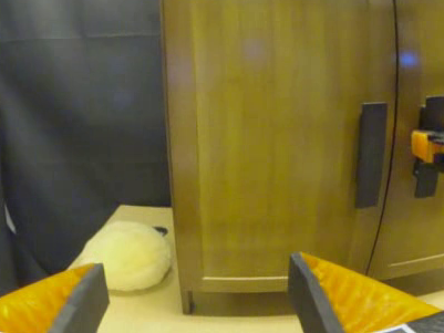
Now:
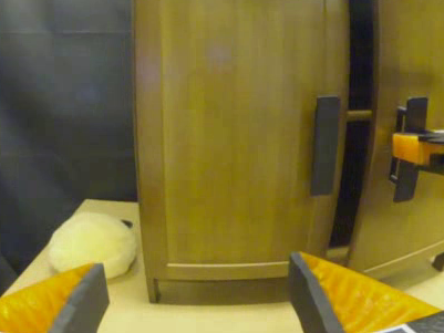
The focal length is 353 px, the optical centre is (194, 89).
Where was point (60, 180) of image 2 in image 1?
[95, 187]
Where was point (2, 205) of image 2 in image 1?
[37, 212]
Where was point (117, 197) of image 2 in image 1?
[152, 203]
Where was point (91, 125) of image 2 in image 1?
[125, 129]
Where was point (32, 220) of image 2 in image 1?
[67, 227]
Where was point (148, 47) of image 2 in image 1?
[180, 52]
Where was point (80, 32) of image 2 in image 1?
[110, 36]
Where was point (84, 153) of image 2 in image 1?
[119, 157]
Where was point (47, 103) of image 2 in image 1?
[79, 108]
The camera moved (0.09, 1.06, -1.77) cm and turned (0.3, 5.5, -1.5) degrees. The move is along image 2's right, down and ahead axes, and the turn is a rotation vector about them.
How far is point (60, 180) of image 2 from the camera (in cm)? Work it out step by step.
Same point in image 1: (95, 187)
Lens distortion: too large to triangulate
Estimated depth ≈ 110.0 cm
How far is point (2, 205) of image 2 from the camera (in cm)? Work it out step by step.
Same point in image 1: (37, 212)
Lens distortion: too large to triangulate
Estimated depth ≈ 108.1 cm
